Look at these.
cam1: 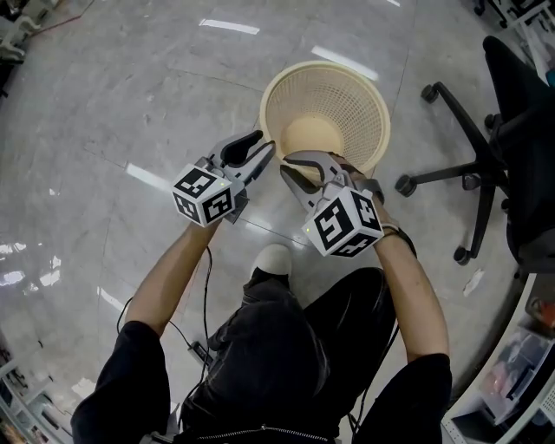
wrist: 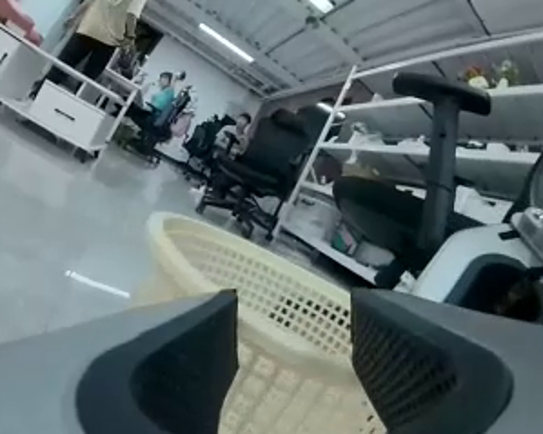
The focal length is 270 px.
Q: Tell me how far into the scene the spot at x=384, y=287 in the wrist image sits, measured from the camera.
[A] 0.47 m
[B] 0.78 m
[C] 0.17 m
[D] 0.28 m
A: B
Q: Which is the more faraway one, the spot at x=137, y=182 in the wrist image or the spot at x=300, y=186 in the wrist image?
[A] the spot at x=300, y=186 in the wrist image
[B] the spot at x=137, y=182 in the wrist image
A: A
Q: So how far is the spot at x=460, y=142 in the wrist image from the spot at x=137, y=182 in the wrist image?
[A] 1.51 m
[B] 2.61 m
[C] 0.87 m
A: B
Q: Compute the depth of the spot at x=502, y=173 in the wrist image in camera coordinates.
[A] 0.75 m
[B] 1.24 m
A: B
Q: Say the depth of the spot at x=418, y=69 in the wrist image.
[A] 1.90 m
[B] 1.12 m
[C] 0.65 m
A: A
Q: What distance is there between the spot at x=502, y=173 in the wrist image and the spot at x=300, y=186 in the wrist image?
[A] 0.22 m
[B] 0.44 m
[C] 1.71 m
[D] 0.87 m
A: C
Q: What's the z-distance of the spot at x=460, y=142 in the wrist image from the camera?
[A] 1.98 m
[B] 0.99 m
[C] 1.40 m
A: A
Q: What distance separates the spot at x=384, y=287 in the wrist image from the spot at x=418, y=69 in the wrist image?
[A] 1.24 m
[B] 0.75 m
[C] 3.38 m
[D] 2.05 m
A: D
